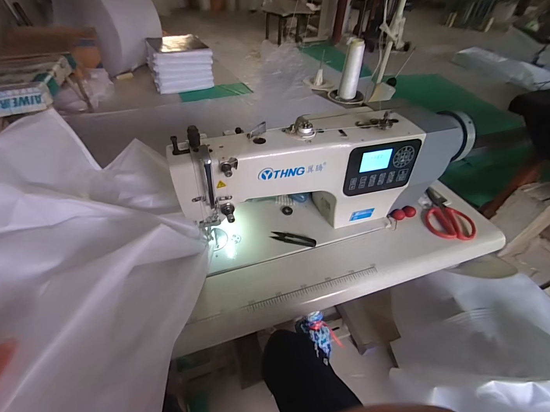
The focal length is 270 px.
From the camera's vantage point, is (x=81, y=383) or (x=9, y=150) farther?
(x=9, y=150)

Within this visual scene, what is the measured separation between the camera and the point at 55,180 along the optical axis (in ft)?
1.81

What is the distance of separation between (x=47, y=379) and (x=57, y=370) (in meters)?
0.01

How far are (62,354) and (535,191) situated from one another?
186.8 centimetres

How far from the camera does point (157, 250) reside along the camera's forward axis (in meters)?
0.42

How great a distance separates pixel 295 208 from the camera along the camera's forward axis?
0.66 meters

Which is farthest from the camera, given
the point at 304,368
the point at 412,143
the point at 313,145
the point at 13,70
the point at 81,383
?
the point at 13,70

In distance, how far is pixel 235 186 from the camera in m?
0.45

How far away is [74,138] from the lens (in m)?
0.61

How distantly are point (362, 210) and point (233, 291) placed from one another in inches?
13.06

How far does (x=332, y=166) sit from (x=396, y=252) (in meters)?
0.26

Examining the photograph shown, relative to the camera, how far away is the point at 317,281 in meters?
0.53

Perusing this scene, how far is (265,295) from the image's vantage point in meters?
0.50

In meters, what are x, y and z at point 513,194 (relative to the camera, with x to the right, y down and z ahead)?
(1.204, -0.058, 1.421)

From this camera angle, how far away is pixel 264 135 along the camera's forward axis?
46.0cm

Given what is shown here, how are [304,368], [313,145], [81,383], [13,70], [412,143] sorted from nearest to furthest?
[81,383]
[313,145]
[412,143]
[304,368]
[13,70]

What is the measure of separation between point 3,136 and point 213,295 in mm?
510

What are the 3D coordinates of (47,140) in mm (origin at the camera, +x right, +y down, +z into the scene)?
(-483, -139, 544)

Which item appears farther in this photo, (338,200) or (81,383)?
(338,200)

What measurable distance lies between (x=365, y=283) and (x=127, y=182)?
1.783 ft

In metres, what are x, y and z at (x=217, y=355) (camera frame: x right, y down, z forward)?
(-0.223, 0.576, 1.048)

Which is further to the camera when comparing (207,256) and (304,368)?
(304,368)

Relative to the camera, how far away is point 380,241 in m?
0.61
